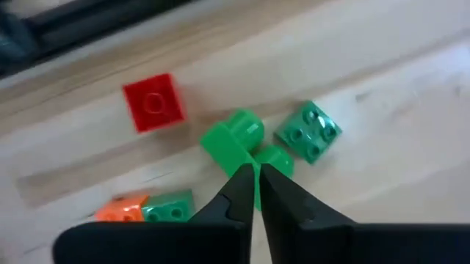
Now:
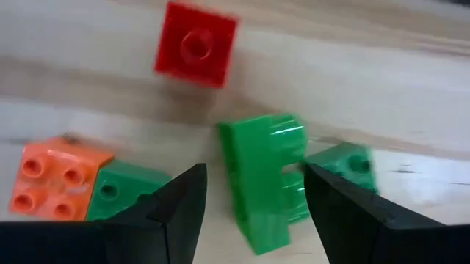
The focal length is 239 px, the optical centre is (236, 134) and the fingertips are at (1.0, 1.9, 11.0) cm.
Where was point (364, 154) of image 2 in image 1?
[311, 106]
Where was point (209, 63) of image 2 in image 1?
[168, 109]
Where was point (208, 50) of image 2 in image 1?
[162, 101]
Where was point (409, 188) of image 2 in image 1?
[372, 107]
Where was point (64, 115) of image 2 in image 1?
[107, 186]
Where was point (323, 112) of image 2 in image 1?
[271, 90]
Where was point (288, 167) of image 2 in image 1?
[260, 146]
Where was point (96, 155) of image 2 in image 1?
[136, 200]
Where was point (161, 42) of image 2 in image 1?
[133, 114]
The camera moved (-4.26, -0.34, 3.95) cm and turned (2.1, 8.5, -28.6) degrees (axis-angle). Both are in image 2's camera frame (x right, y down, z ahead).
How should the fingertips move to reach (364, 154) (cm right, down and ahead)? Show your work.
Match in image 1: (311, 106)
Lens distortion: small
Corrected for the turn = (311, 106) rotated by (-2.1, -8.5, 28.6) degrees = (277, 145)
Parallax in x = 277 − 364 = -87 px
Pixels from centre = 277 − 236 = 41 px
Depth = (focal length × move right − pixels from centre × move ahead) ÷ parallax = (239 × (-4.26) − 41 × 3.95) ÷ (-87) = (-1018.14 − 161.95) ÷ (-87) = -1180.09 ÷ (-87) = 13.6 cm
Right of the camera = (x − centre x) × depth ÷ focal length = (364 − 236) × 13.6 ÷ 239 = 7.3 cm
Down from the camera = (y − centre y) × depth ÷ focal length = (154 − 134) × 13.6 ÷ 239 = 1.1 cm
Offset = (right, down, depth) − fingertips = (7.3, 1.1, 13.6) − (1.0, 1.9, 11.0) = (6.3, -0.8, 2.6) cm
Would closing now pinch that exact spot? no
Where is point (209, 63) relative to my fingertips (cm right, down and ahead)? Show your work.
Match in image 1: (168, 109)
Lens distortion: small
Corrected for the turn = (168, 109) rotated by (-2.1, -8.5, 28.6) degrees = (149, 77)
Parallax in x = 149 − 209 = -60 px
Pixels from centre = 149 − 236 = -87 px
Depth = (focal length × move right − pixels from centre × move ahead) ÷ parallax = (239 × (-4.26) − (-87) × 3.95) ÷ (-60) = (-1018.14 − (-343.65)) ÷ (-60) = -674.49 ÷ (-60) = 11.2 cm
Right of the camera = (x − centre x) × depth ÷ focal length = (209 − 236) × 11.2 ÷ 239 = -1.3 cm
Down from the camera = (y − centre y) × depth ÷ focal length = (63 − 134) × 11.2 ÷ 239 = -3.3 cm
Offset = (right, down, depth) − fingertips = (-1.3, -3.3, 11.2) − (1.0, 1.9, 11.0) = (-2.3, -5.2, 0.2) cm
Would closing now pinch that exact spot? no
